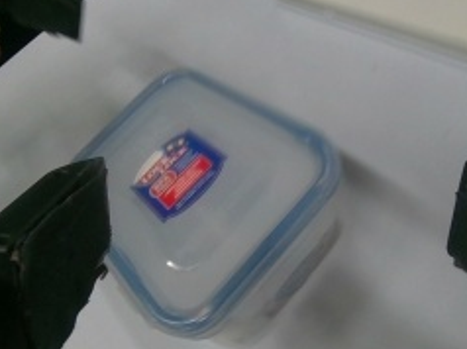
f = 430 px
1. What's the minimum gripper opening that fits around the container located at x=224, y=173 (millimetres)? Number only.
123
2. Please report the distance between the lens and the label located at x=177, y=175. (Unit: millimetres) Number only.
178
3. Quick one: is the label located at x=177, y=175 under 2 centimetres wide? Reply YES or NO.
NO.
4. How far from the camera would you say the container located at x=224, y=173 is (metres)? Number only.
0.169
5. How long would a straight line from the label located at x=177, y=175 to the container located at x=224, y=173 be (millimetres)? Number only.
22
